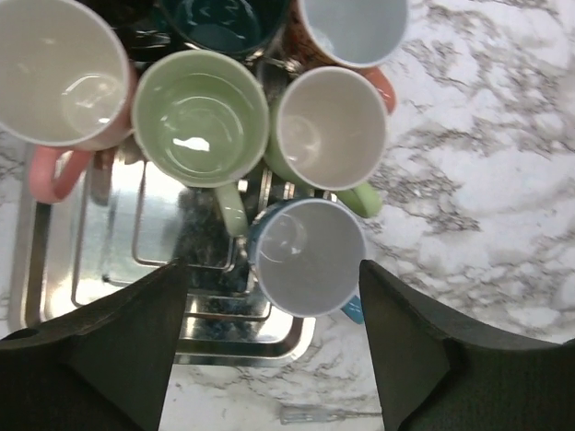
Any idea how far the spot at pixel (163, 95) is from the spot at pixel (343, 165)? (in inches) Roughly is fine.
Measured in 3D, the distance from the spot at pixel (163, 95) to the spot at pixel (343, 165) is 6 inches.
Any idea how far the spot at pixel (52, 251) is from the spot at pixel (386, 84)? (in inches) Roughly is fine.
Measured in 3D, the distance from the spot at pixel (52, 251) to the spot at pixel (386, 84) is 12 inches.
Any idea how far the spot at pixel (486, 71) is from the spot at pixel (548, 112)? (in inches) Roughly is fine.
Measured in 3D, the distance from the spot at pixel (486, 71) to the spot at pixel (548, 112) is 4 inches.
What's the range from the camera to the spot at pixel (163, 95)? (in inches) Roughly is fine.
The range from the camera to the spot at pixel (163, 95) is 10 inches.
